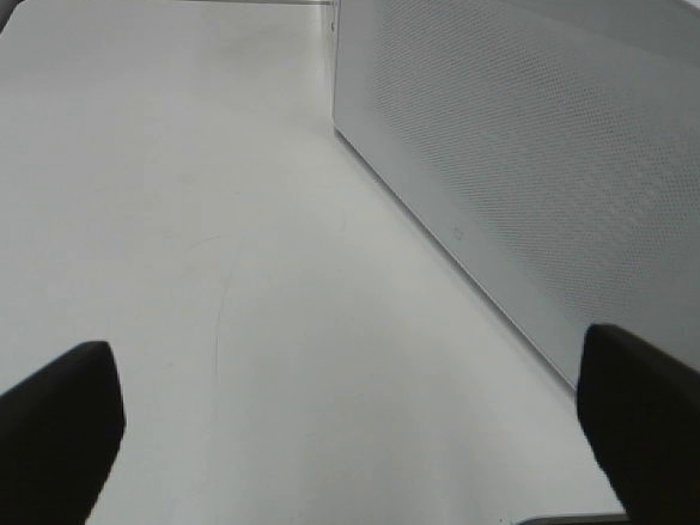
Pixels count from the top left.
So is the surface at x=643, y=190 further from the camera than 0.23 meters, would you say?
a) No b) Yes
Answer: b
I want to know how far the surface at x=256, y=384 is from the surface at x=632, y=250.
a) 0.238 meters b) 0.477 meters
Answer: a
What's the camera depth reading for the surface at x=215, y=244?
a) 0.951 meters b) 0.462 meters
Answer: b
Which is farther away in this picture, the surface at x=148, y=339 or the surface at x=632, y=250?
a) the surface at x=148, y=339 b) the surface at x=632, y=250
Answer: a
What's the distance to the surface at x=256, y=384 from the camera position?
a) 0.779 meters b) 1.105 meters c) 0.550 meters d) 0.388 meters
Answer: d
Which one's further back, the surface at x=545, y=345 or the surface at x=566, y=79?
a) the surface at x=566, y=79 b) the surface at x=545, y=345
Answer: b
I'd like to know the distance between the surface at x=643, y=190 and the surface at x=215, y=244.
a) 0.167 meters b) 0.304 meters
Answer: b
